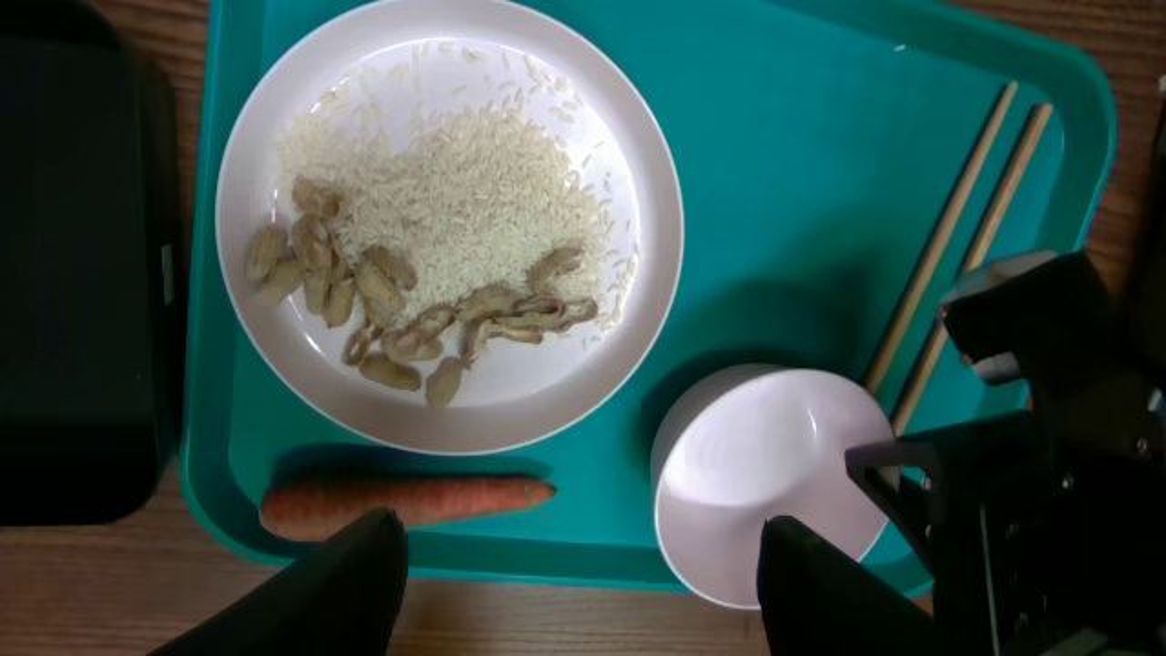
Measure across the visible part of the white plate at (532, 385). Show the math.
True size ≈ 18.4 cm
Edge pixels: (217, 226), (682, 226)
Apparent size = 682 - 217 = 465 px
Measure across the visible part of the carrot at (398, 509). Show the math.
True size ≈ 11.3 cm
Edge pixels: (261, 509), (523, 509)
Apparent size = 523 - 261 = 262 px
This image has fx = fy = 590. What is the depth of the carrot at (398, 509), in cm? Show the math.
Depth = focal length · true size / apparent size = 590 · 11.3 / 262 = 25.4 cm
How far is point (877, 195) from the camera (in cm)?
29.1
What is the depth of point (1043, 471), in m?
0.187
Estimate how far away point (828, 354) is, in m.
0.307
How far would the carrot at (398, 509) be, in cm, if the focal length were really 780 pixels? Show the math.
Depth = focal length · true size / apparent size = 780 · 11.3 / 262 = 33.6 cm
